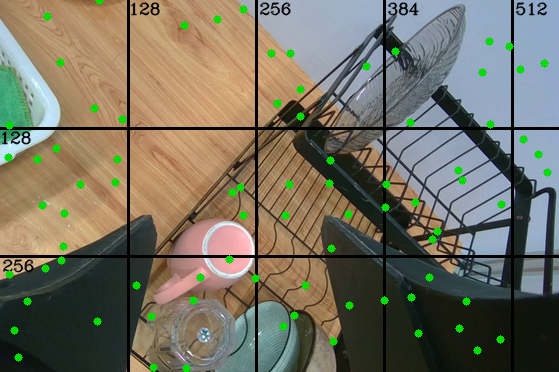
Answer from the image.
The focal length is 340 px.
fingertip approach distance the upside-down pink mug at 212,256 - 0.072 m.
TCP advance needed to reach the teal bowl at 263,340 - 0.027 m.
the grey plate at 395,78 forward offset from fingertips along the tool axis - 0.217 m.
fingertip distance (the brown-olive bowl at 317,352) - 0.252 m.
